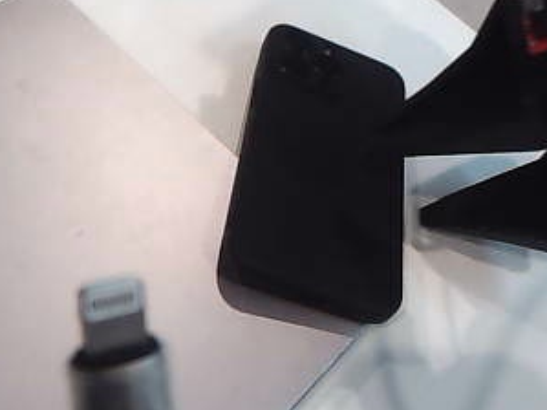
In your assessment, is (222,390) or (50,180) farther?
(50,180)

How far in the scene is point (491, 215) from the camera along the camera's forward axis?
390 mm

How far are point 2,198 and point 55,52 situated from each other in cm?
8.3

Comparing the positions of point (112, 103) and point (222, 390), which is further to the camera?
point (112, 103)

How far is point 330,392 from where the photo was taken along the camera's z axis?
355mm

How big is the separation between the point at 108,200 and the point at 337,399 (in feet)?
0.423

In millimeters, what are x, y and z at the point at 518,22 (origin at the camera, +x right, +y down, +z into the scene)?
(90, -67, 310)

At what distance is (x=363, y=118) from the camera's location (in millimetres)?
422

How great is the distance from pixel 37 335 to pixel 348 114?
19.2 centimetres

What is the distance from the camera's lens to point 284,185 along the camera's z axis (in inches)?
14.52

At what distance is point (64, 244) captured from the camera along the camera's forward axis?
13.14 inches

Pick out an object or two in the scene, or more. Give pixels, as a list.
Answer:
- charging cable (116, 388)

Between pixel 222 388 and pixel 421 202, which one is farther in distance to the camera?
pixel 421 202

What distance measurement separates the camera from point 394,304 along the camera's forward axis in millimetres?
356

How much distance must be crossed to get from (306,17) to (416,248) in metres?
0.148

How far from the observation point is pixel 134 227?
34.7cm

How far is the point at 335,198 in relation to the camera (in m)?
0.377

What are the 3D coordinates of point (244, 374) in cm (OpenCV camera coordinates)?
(-1.2, 6.7, 32.9)
